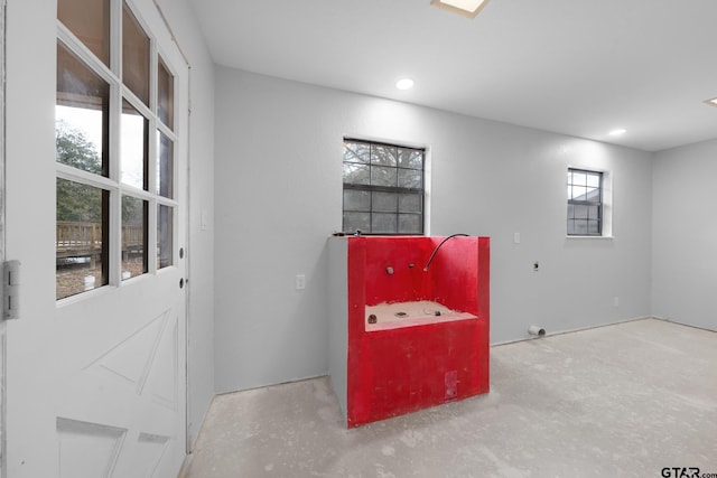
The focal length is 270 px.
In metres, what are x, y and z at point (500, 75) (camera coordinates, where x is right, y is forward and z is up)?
(1.12, 2.10, 1.29)

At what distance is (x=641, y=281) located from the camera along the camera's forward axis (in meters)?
3.77

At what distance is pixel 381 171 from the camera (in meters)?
2.55

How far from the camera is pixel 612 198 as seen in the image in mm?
3533

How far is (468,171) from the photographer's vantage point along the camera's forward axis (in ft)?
9.04

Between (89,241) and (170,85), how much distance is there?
91 cm

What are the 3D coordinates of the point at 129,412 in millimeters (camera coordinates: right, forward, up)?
(-758, 878, -575)

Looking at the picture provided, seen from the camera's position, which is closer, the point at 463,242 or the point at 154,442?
the point at 154,442

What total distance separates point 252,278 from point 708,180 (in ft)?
18.1

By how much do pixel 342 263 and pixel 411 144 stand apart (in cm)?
147

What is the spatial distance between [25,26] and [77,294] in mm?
582

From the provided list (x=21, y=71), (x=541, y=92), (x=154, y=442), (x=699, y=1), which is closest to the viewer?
(x=21, y=71)

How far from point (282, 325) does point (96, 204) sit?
1.60 m

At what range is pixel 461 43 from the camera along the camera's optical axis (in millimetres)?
1737

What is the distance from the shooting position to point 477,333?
196cm

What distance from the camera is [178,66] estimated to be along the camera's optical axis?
129 cm

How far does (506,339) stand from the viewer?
2908 millimetres

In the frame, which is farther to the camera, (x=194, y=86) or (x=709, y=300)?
(x=709, y=300)

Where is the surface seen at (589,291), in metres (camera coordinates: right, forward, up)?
(2.94, 3.37, -0.67)

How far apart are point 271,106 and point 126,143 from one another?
142 cm

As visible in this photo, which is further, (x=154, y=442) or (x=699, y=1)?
(x=699, y=1)

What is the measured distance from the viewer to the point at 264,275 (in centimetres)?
210

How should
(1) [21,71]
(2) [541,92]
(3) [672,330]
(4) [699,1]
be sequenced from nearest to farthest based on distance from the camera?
(1) [21,71]
(4) [699,1]
(2) [541,92]
(3) [672,330]
